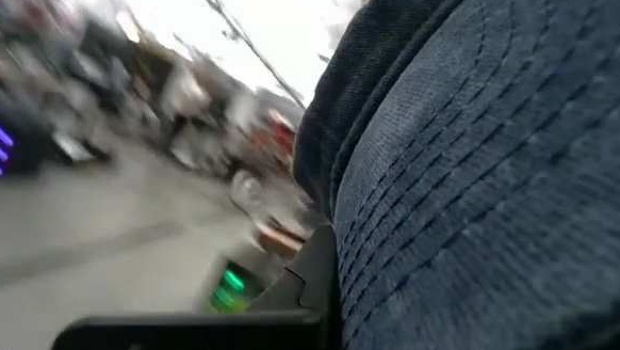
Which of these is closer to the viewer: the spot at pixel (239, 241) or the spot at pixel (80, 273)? Of the spot at pixel (239, 241) and the spot at pixel (80, 273), the one in front from the camera's view is the spot at pixel (80, 273).
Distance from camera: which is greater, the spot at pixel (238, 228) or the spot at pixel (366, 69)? Comparing the spot at pixel (366, 69) and the spot at pixel (238, 228), the more distant object is the spot at pixel (238, 228).
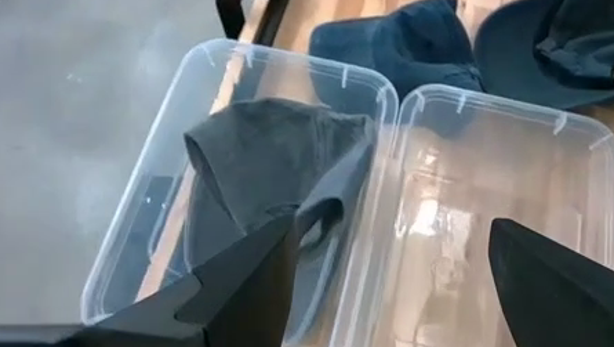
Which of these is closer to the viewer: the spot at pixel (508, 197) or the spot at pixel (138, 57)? Of the spot at pixel (508, 197) and the spot at pixel (138, 57), the one in front from the camera's view is the spot at pixel (508, 197).
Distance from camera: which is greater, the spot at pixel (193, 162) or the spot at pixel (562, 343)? Comparing the spot at pixel (562, 343) and the spot at pixel (193, 162), the more distant object is the spot at pixel (193, 162).
